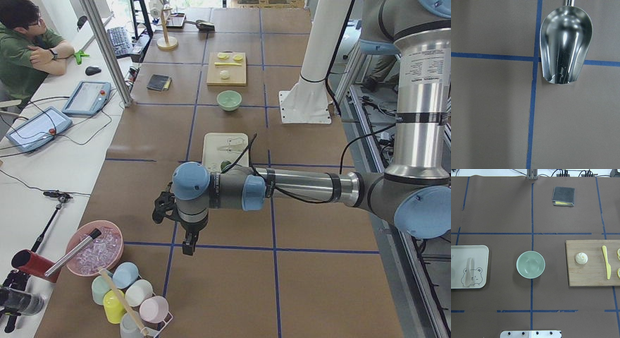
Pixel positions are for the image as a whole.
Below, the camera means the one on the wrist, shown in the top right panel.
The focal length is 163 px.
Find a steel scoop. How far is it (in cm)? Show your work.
Position in the image: (565, 45)
Edge pixels: (539, 42), (590, 42)
Size in pixels = 590 - 539 = 51 px
Physical size ≈ 9.3 cm
Distance from the camera = focal length · physical size / size in pixels = 163 · 9.3 / 51 = 29.7 cm
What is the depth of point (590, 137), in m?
0.35
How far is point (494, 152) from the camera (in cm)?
35.6
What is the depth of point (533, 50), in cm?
34.5
